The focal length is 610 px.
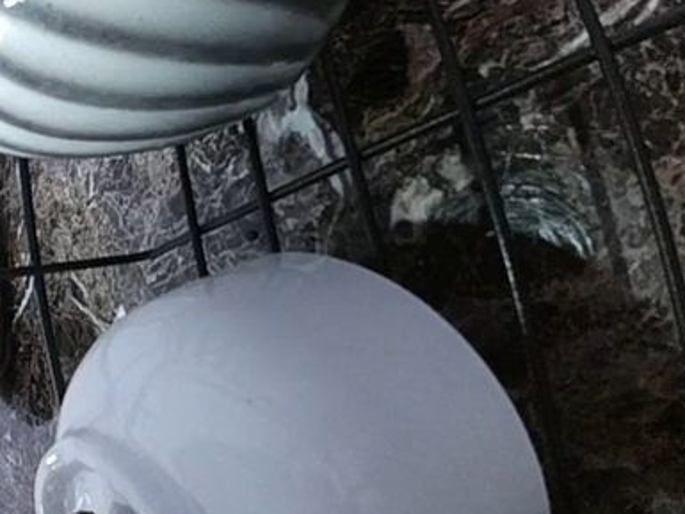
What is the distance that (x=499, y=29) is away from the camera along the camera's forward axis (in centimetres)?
11.9

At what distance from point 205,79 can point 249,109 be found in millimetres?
23

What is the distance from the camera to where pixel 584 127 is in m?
0.11

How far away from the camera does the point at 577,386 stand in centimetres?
11.6

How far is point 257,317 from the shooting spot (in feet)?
0.32

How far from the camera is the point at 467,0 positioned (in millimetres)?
123

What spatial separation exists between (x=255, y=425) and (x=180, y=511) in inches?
0.64

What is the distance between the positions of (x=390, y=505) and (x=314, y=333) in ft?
0.10

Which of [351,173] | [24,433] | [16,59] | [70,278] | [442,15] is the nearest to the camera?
[16,59]

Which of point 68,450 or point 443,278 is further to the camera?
point 443,278

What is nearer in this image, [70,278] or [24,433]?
[70,278]

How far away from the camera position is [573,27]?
0.11 m

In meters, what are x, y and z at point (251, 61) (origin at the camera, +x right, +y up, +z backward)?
(-0.015, 0.033, -0.099)

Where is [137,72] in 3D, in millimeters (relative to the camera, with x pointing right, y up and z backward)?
(-30, 27, -84)

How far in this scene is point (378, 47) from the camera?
140mm

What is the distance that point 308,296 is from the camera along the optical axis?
10.4cm

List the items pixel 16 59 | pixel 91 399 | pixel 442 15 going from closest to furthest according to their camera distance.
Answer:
pixel 16 59
pixel 91 399
pixel 442 15

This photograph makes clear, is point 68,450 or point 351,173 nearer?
point 68,450

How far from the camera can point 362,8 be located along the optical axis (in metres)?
0.14

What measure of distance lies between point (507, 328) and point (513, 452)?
3.7cm

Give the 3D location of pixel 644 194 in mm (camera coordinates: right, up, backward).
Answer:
(56, 11, -104)

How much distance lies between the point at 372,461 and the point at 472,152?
7.2cm

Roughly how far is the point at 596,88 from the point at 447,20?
0.04 meters
